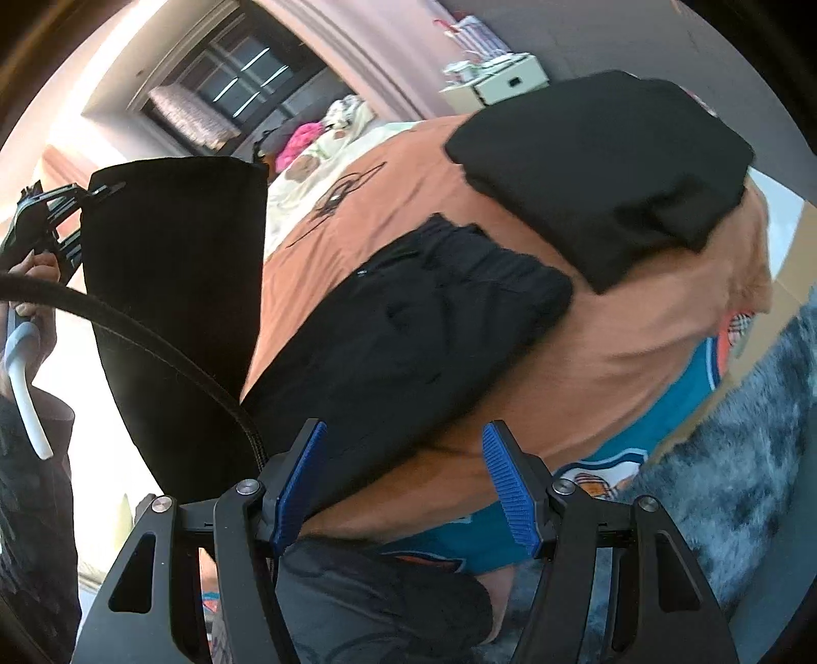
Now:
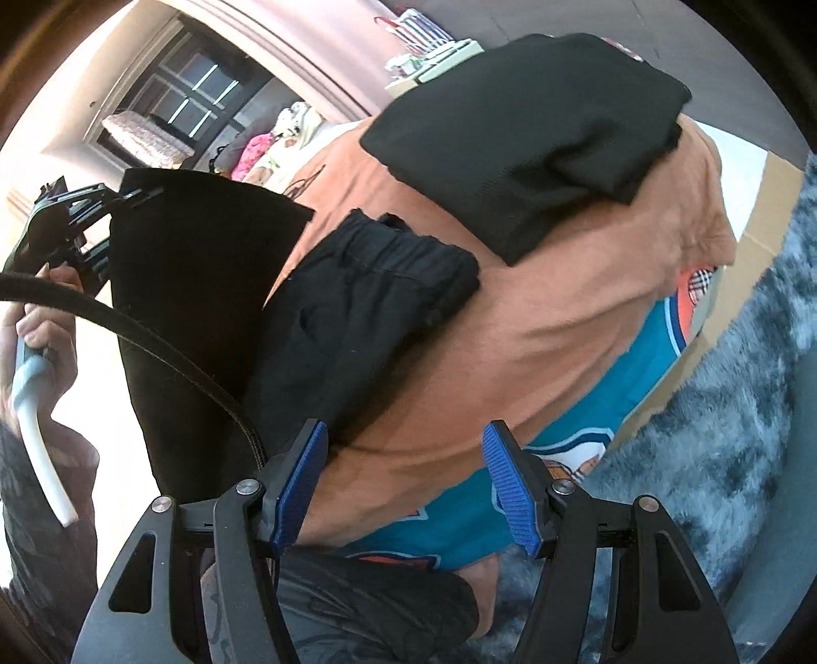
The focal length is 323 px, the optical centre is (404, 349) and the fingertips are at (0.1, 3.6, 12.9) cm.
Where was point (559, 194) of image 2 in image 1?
[647, 236]
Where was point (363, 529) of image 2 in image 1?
[415, 529]
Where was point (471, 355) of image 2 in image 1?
[560, 370]
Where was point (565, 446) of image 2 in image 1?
[610, 463]
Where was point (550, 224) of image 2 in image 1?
[632, 261]
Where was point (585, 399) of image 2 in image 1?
[638, 422]
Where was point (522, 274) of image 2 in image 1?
[608, 302]
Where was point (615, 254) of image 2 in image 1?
[684, 295]
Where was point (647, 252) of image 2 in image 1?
[707, 296]
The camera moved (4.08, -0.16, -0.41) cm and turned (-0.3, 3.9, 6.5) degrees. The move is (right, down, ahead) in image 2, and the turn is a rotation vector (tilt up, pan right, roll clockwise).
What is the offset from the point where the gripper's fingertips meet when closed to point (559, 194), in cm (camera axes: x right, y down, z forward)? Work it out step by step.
Match in image 1: (647, 236)
Lens distortion: too large to triangulate
Depth by eye ≈ 18.2 cm
Right of the camera ≈ 10.5 cm
Down from the camera ≈ -10.5 cm
Offset = (right, down, depth) - fingertips = (10.5, -10.5, 18.2) - (0.1, 3.6, 12.9) = (10.4, -14.1, 5.3) cm
Between the fingers? no
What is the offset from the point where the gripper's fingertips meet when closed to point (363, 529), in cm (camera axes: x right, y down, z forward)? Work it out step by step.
Match in image 1: (415, 529)
Lens distortion: too large to triangulate
Depth by eye ≈ 26.8 cm
Right of the camera ≈ -3.8 cm
Down from the camera ≈ 17.0 cm
Offset = (right, down, depth) - fingertips = (-3.8, 17.0, 26.8) - (0.1, 3.6, 12.9) = (-3.9, 13.4, 13.9) cm
Between the fingers? no
